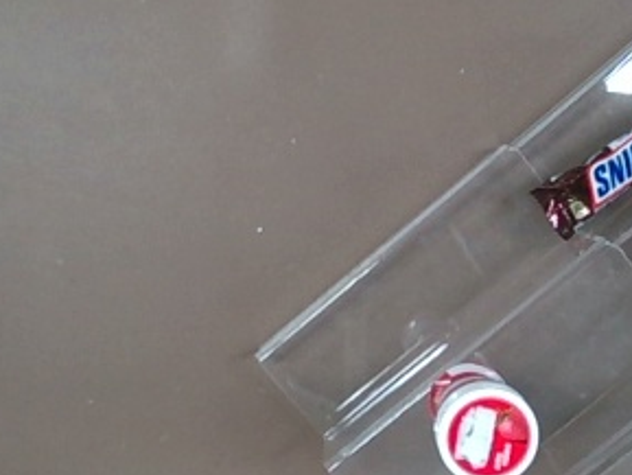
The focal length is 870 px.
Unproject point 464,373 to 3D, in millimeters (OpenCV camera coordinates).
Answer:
(80, 73, 460)

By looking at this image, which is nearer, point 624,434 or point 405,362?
point 624,434

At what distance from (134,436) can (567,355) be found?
0.309 metres

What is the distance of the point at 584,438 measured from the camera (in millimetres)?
576

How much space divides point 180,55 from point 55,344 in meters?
0.218

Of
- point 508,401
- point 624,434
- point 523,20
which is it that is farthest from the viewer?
point 523,20

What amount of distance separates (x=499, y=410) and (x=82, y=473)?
1.110 ft

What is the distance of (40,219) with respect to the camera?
60.9 centimetres

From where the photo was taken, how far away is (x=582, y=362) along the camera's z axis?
0.589 metres

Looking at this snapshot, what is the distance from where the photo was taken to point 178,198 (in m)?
0.602

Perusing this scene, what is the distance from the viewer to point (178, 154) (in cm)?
60.0

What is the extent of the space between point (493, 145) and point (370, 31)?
11.2 centimetres

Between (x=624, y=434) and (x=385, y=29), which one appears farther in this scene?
(x=385, y=29)

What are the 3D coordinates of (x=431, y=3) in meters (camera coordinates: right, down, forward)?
(0.077, -0.154, 0.587)

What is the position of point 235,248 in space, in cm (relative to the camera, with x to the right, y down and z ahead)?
(-5.5, 0.8, 60.1)

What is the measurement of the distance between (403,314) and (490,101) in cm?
15.5

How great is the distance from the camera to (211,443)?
60.7cm

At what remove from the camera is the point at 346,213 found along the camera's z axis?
59.6 cm

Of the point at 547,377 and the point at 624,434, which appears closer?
the point at 624,434

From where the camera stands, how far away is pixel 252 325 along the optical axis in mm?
602

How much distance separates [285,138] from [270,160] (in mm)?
18

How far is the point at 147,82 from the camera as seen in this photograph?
60.0 cm

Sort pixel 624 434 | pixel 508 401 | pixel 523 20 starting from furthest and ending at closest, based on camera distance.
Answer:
1. pixel 523 20
2. pixel 624 434
3. pixel 508 401
